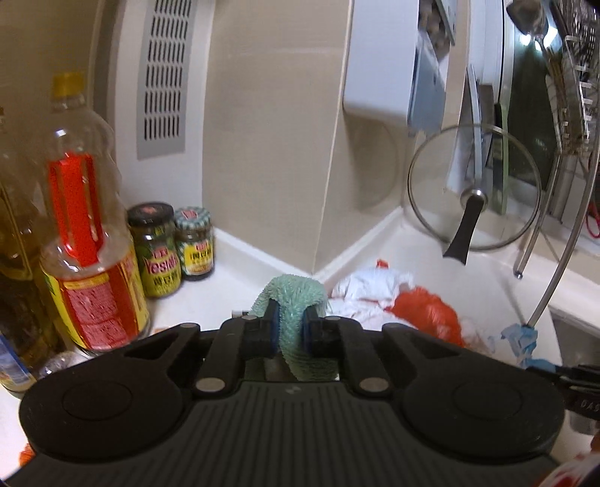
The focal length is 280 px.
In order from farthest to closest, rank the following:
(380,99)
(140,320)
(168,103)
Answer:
(168,103) → (140,320) → (380,99)

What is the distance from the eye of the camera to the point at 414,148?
1.976ft

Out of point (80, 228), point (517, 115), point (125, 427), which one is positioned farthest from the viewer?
point (517, 115)

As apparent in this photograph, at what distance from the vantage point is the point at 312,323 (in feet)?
0.355

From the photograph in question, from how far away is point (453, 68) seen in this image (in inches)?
19.89

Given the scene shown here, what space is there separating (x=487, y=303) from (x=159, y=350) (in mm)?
543

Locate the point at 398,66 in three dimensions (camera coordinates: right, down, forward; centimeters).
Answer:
(9.9, -16.1, 21.2)

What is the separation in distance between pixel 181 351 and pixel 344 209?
0.313 metres

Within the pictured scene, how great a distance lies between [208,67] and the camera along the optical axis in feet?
1.147

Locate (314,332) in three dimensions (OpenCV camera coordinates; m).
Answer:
(0.008, 0.036, 0.102)

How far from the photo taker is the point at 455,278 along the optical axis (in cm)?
49.5

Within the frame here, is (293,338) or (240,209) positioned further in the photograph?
(240,209)

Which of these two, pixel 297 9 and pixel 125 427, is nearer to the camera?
pixel 125 427

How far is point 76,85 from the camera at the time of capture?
159 millimetres

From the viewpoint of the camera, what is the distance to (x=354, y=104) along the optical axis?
0.833 feet

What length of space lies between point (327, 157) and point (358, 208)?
0.457 feet

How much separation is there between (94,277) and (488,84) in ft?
2.751

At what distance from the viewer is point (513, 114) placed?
0.559m

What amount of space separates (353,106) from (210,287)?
31.2cm

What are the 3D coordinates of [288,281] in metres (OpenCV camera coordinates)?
(-0.002, 0.023, 0.144)

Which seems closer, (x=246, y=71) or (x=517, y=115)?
(x=246, y=71)

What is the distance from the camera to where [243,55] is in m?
0.311

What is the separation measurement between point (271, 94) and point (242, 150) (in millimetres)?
89
